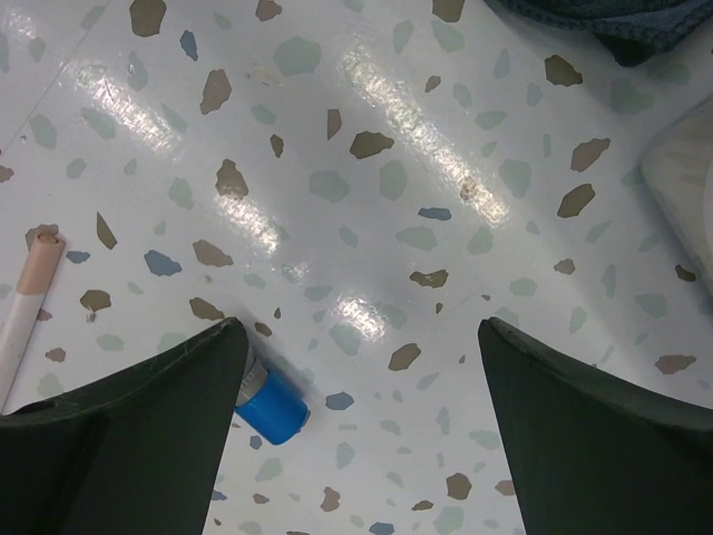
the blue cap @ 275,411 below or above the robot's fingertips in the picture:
below
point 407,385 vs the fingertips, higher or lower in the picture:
lower
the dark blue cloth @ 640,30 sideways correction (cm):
9.9 right
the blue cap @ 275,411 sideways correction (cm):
4.4 left
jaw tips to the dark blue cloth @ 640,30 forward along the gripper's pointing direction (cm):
8.4
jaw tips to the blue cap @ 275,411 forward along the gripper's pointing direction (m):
0.007
